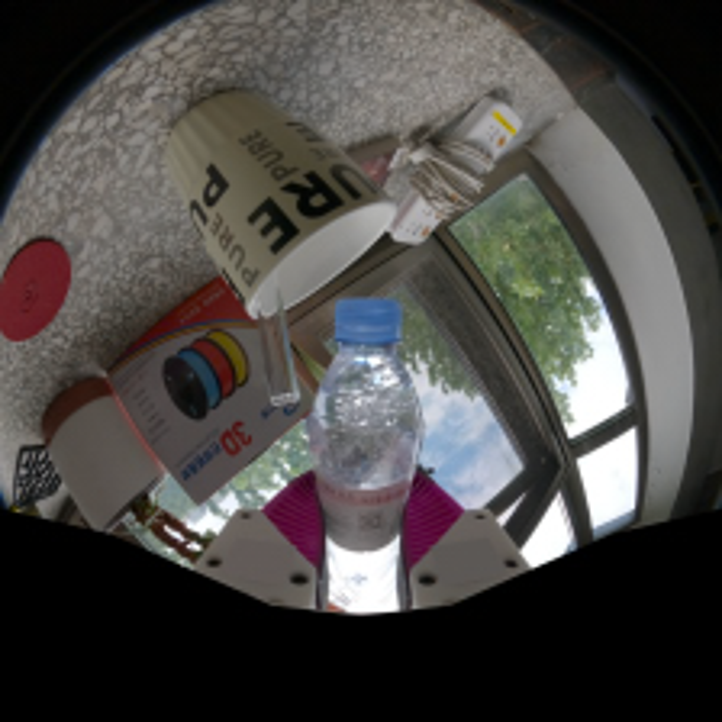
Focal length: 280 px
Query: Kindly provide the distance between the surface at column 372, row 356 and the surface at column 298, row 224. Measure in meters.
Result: 0.054 meters
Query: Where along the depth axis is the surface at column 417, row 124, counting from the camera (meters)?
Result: 0.255 meters
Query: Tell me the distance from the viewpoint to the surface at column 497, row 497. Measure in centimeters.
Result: 80.6 centimeters
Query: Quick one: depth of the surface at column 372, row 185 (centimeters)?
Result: 10.0 centimeters
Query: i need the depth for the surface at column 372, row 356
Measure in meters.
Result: 0.103 meters
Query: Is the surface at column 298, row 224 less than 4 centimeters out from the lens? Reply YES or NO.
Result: NO
